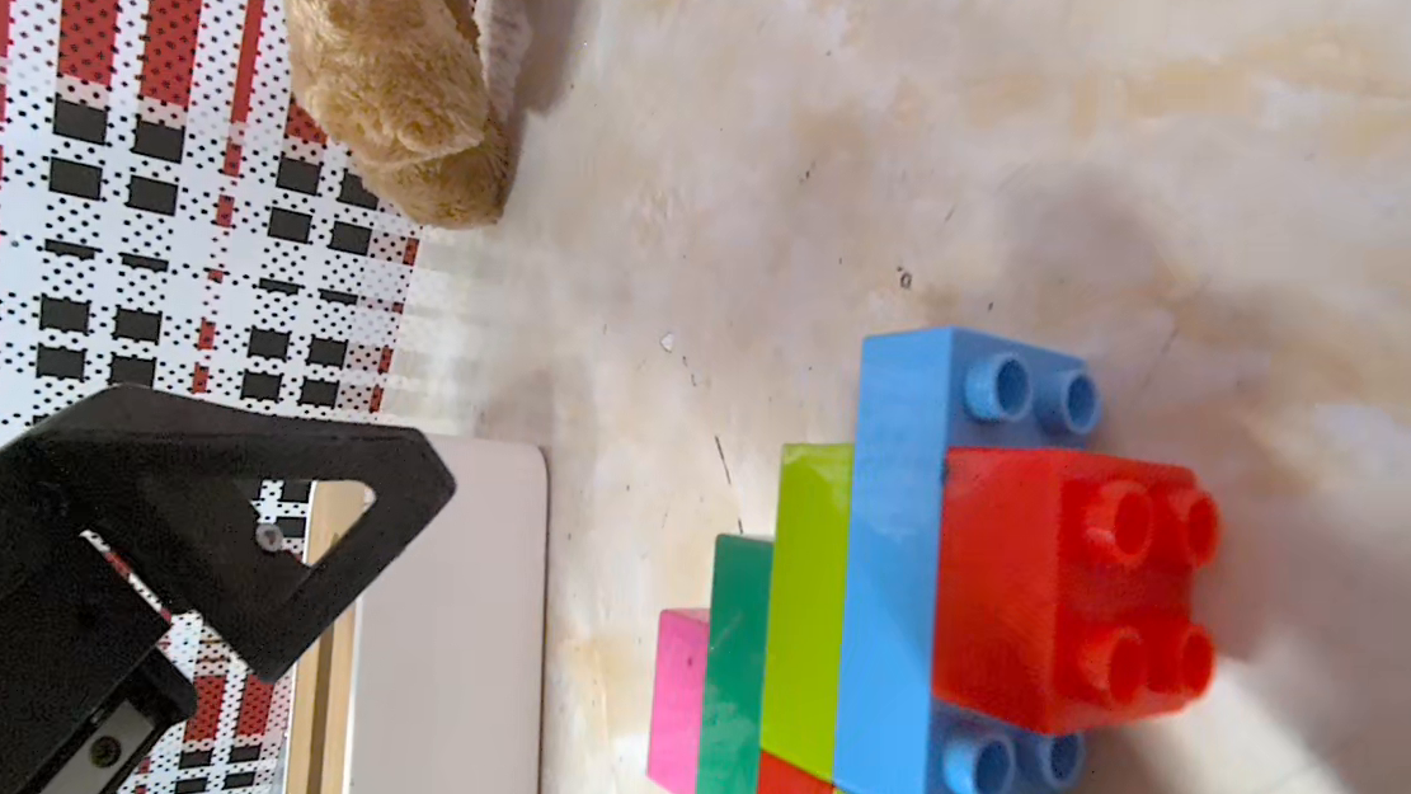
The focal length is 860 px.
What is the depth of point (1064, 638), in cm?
10.5
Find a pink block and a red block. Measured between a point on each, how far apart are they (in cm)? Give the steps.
Pink block: pixel (678, 687), depth: about 16.8 cm
Red block: pixel (1076, 539), depth: about 10.6 cm
Gap in the image plane: about 6.8 cm
Depth gap = 16.8 - 10.6 = 6.2 cm
Straight-line distance = sqrt(gap in the image plane^2 + depth gap^2) = sqrt(6.8^2 + 6.2^2) = 9.2 cm
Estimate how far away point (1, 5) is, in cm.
42.9
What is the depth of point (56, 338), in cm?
51.3
